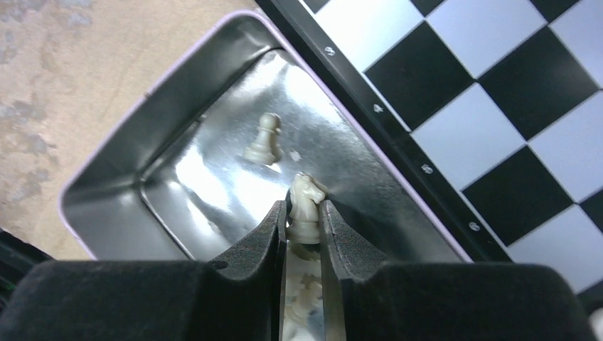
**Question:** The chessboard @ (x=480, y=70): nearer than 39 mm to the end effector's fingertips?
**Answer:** no

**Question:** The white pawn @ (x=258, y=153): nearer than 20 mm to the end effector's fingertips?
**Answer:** no

